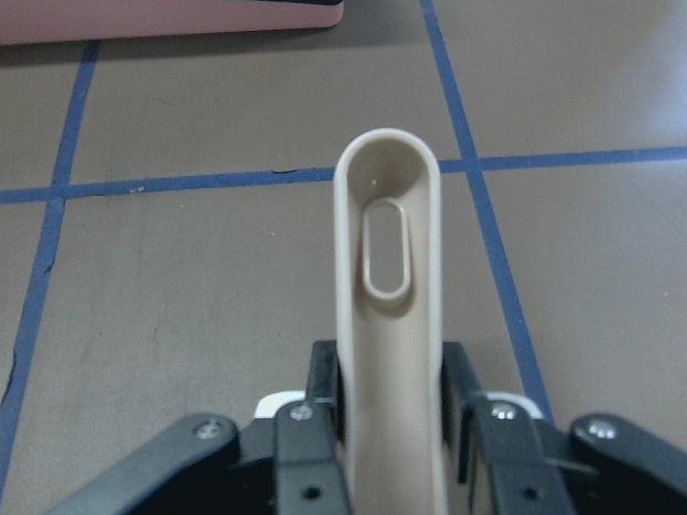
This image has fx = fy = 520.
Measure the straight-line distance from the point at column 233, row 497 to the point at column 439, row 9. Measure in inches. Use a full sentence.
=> The real-world distance between the point at column 233, row 497 and the point at column 439, row 9 is approximately 14.6 in.
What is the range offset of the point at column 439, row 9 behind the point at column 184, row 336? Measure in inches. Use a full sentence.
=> The additional distance from the camera to the point at column 439, row 9, beyond the point at column 184, row 336, is 4.9 in.
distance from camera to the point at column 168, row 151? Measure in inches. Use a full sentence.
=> The point at column 168, row 151 lies at roughly 12.2 in from the camera.
